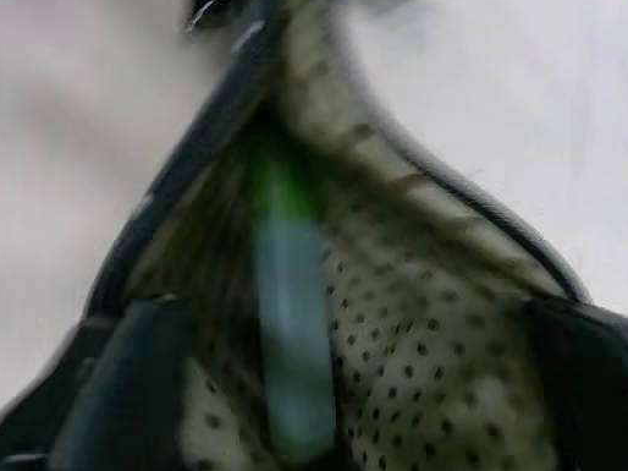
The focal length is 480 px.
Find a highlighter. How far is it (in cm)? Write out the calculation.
Pixel: (291, 333)
Endpoints: (281, 158), (303, 463)
Span in pixels = √((303 − 281)² + (463 − 158)²) = 306 px
Physical span ≈ 8.6 cm
Distance from the camera = focal length × physical span ÷ span in pixels = 480 × 8.6 ÷ 306 = 13.5 cm
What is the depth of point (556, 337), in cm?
8.7
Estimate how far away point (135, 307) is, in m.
0.081
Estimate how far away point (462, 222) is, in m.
0.100
